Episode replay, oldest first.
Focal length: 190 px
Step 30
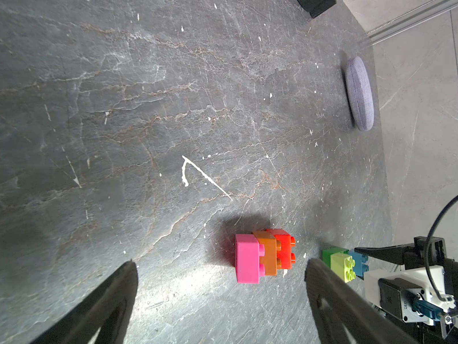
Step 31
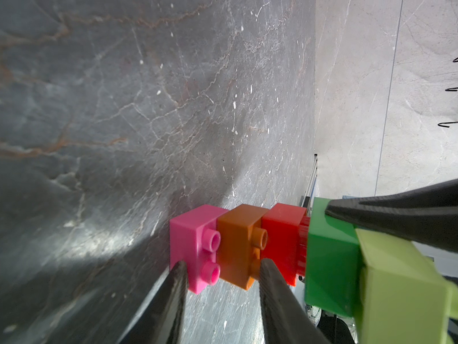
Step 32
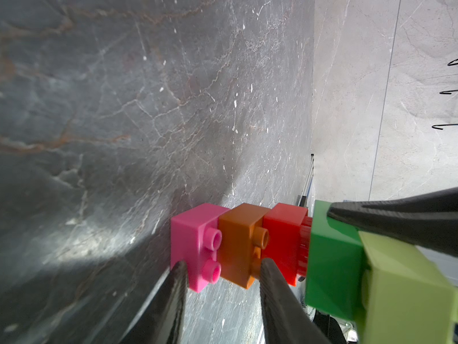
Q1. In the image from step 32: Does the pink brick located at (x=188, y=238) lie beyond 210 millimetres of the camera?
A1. no

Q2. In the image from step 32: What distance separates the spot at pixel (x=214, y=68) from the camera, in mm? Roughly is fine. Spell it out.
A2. one hundred twenty-one millimetres

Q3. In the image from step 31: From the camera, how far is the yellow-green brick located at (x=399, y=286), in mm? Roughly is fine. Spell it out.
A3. sixty-two millimetres

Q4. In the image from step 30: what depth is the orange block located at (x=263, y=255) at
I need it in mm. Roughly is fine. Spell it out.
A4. one hundred eighty-two millimetres

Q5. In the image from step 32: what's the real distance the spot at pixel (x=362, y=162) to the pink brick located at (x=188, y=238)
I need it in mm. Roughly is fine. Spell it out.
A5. seven hundred ten millimetres

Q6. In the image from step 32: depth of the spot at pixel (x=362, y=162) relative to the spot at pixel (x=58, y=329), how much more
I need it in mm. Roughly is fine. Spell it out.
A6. five hundred seventy-eight millimetres

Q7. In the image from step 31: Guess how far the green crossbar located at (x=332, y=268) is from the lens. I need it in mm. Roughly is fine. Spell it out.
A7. eighty-five millimetres

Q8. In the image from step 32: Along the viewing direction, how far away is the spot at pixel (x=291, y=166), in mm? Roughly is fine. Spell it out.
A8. three hundred seventy-one millimetres

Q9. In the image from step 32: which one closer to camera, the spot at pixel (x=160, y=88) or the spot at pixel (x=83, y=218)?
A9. the spot at pixel (x=83, y=218)

